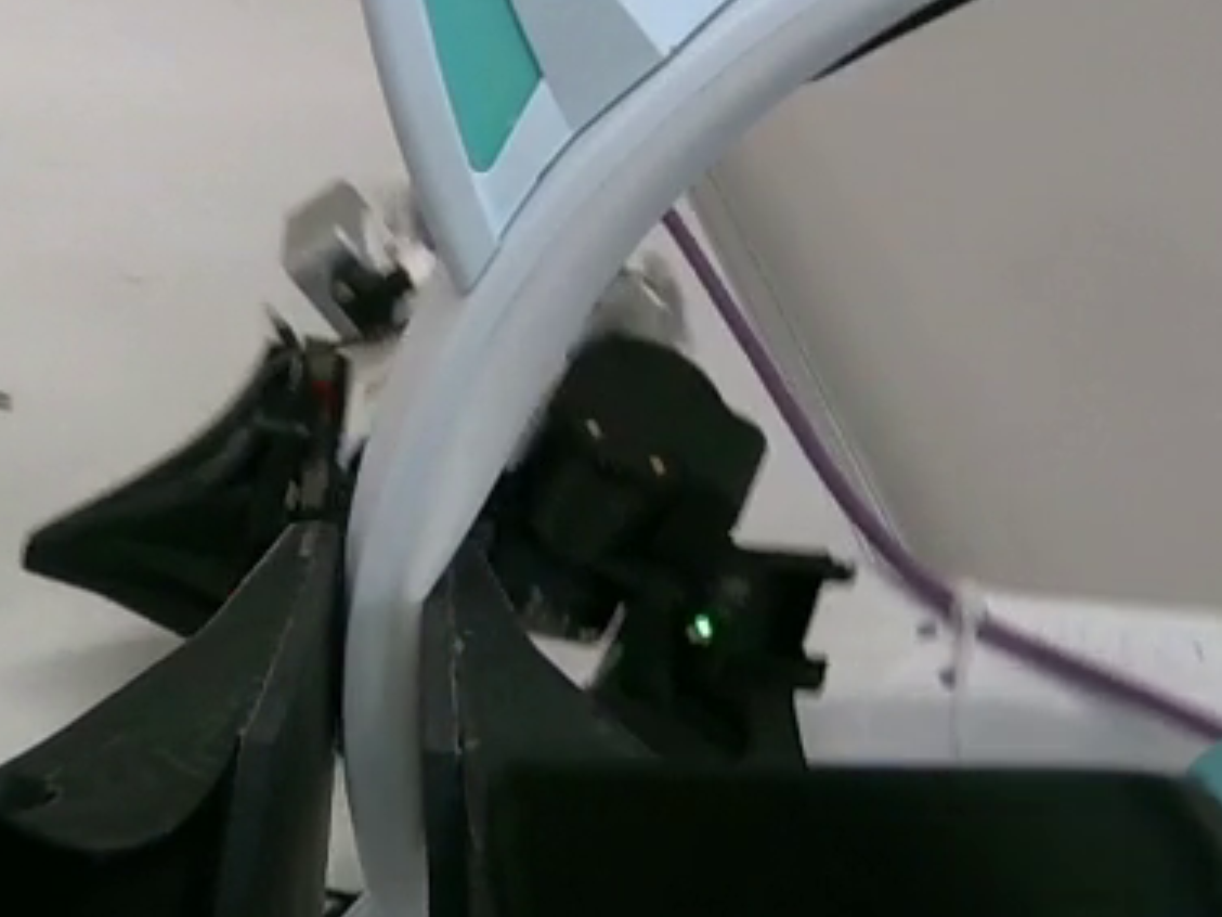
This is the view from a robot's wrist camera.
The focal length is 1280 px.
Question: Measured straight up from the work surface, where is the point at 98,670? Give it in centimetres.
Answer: 0.0

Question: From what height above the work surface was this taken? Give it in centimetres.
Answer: 56.4

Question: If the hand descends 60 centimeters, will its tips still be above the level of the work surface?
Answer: Nope

